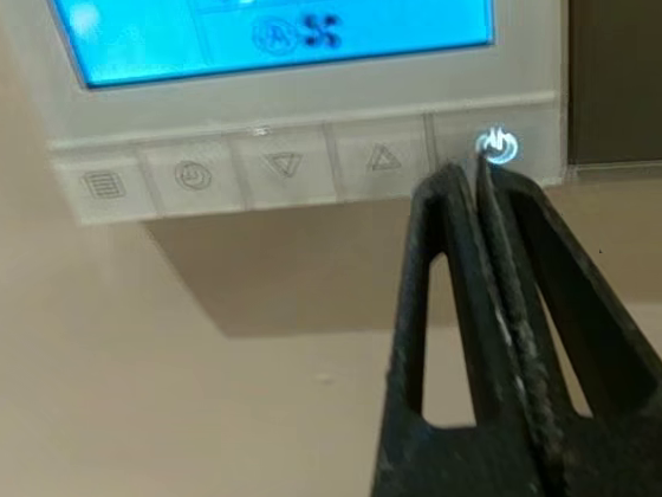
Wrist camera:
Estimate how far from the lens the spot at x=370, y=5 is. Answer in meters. 0.107 m.
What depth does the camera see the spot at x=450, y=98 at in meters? 0.113 m.
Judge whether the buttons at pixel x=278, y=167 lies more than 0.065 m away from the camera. Yes.
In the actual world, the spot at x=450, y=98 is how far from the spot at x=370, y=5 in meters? 0.018 m.
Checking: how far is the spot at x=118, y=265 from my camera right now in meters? 0.162 m.
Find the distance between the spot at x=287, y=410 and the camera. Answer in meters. 0.183 m.
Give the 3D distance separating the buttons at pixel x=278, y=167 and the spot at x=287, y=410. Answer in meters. 0.079 m.
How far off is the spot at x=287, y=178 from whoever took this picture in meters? 0.124 m.
